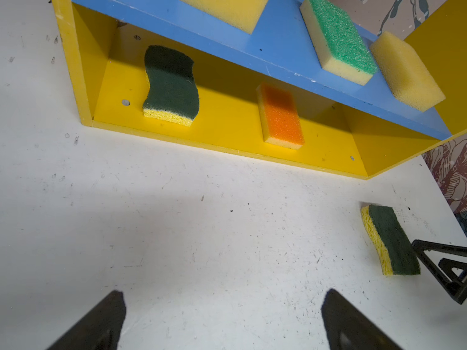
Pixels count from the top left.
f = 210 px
Measured along the approach axis, the fingertips are short of the wavy dark-green-on-yellow sponge at x=171, y=103 by 222 millimetres.
Horizontally, the wavy dark-green-on-yellow sponge at x=171, y=103 is offset from the gripper to the left.
The orange-topped sponge at x=279, y=119 lies at roughly 352 millimetres from the camera.
Relative to where the jaws point in the wrist view, the orange-topped sponge at x=279, y=119 is 16 millimetres up.
Measured sideways from the fingers, the position of the orange-topped sponge at x=279, y=119 is 102 millimetres to the right.
For pointing at the wavy dark-green-on-yellow sponge at x=171, y=103, the required shift in the wrist image is up.
